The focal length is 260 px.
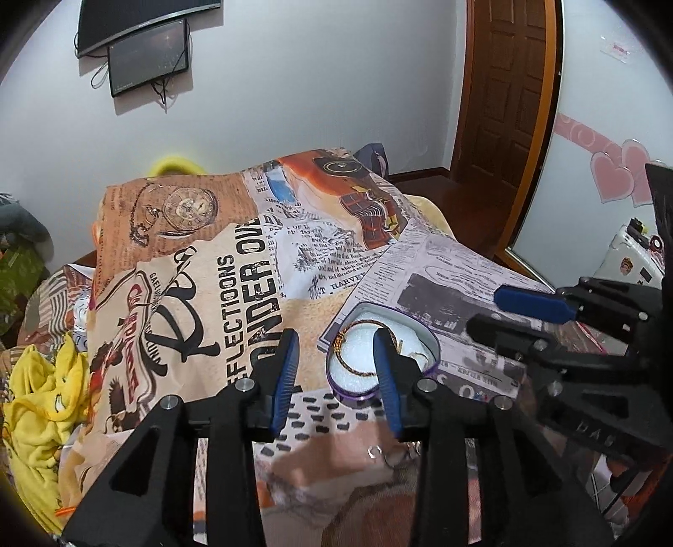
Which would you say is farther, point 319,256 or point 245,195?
point 245,195

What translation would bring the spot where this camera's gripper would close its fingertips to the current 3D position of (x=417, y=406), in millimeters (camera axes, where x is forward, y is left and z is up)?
(-59, -26, -8)

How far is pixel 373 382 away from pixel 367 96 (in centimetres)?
164.7

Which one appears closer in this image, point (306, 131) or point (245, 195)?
point (245, 195)

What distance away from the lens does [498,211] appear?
1.652 m

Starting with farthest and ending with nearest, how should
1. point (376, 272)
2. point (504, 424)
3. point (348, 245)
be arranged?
point (348, 245) > point (376, 272) > point (504, 424)

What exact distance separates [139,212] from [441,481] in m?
0.628

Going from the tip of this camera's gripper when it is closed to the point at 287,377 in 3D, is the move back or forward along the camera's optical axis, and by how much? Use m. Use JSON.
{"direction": "back", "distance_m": 0.038}

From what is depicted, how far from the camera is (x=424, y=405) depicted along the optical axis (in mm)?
71

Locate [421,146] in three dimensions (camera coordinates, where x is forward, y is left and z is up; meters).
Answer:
(1.816, -0.669, 0.997)

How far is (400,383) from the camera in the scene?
0.269ft

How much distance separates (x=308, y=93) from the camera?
116.9 cm

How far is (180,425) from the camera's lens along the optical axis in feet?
0.188

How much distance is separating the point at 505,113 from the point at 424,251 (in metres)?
1.773

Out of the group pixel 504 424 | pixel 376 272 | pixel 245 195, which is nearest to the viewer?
pixel 504 424

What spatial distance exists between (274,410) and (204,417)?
0.078ft

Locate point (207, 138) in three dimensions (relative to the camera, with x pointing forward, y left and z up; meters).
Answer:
(1.066, 0.656, 0.674)

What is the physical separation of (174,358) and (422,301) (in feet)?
0.920

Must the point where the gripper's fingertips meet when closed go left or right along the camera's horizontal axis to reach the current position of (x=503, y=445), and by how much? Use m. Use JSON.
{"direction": "right", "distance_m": 0.046}

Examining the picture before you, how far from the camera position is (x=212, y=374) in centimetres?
21.4

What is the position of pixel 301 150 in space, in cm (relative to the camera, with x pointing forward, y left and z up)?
(138.1, 20.8, 70.6)

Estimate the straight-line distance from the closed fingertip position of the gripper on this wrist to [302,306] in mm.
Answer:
162

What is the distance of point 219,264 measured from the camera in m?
0.319

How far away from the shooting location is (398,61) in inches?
48.83

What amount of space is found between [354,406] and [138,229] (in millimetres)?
527

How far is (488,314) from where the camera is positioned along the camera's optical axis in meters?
0.260

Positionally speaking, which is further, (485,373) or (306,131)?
(306,131)
